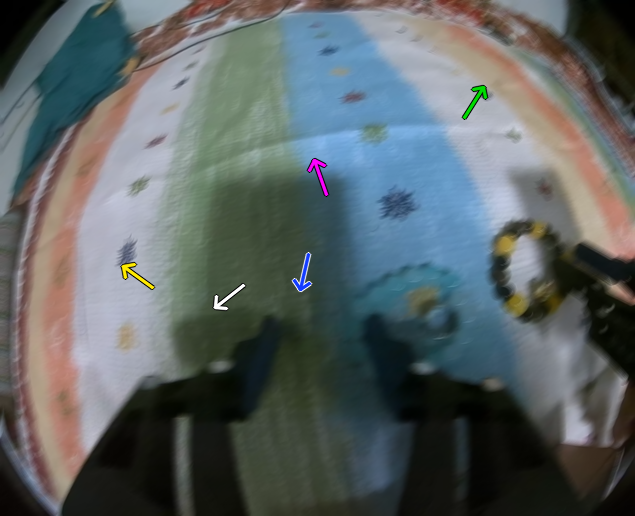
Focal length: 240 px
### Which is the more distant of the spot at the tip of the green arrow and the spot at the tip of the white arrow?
the spot at the tip of the green arrow

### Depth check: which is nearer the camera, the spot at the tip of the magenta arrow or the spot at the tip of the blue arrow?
the spot at the tip of the blue arrow

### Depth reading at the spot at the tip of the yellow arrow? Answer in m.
approx. 0.132 meters

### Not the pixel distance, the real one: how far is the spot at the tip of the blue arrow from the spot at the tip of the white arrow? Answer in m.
approx. 0.048 meters

